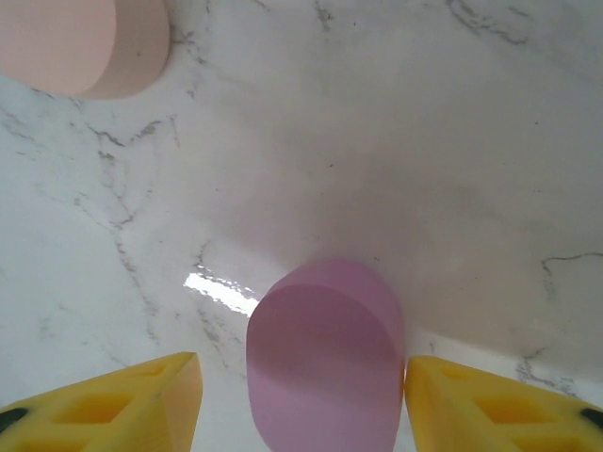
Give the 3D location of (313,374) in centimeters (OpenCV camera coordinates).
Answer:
(0.3, 3.6, 9.1)

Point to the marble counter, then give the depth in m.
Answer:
(396, 141), 0.094 m

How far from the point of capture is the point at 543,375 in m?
0.10

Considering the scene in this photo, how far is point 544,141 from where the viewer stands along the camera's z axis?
0.08 metres

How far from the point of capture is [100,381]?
0.240ft

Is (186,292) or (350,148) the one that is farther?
(186,292)

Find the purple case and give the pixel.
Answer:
(324, 367)

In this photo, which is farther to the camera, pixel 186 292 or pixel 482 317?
pixel 186 292

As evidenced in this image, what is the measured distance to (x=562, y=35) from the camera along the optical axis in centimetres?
7.7

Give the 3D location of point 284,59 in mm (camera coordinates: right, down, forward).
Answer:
(-5, -45, 99)

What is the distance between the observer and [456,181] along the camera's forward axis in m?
0.09

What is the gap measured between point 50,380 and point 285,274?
0.14 meters

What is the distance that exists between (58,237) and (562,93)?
17.1 centimetres

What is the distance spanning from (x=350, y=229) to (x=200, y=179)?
0.05 m

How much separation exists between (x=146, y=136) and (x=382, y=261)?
0.277 feet

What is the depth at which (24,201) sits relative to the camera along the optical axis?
14.9 cm

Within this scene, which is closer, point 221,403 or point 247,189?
point 247,189

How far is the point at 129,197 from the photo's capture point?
0.13 m

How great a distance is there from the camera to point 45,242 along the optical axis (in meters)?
0.15
